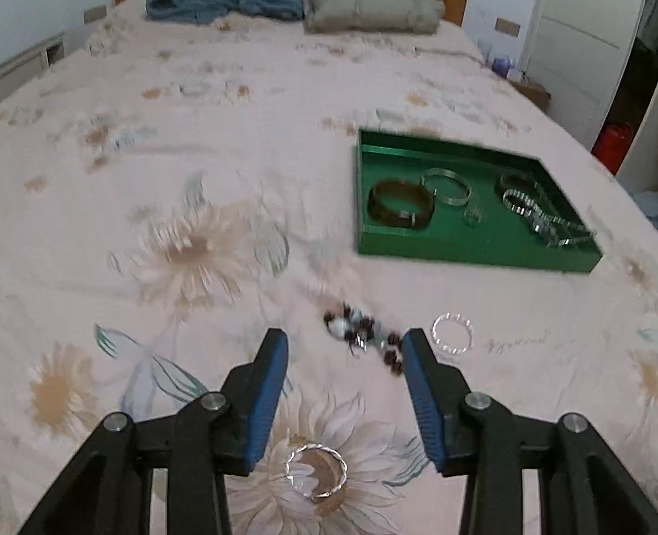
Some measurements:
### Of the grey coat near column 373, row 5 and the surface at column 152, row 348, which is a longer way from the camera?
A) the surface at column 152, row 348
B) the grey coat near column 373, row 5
B

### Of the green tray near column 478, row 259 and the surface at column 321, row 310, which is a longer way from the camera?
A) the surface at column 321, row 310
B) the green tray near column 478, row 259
B

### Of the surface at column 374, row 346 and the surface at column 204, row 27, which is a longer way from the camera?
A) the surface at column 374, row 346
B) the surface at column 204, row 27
B

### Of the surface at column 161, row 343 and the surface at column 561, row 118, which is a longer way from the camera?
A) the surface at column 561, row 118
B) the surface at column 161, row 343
A

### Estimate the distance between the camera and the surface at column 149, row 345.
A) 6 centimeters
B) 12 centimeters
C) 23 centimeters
C

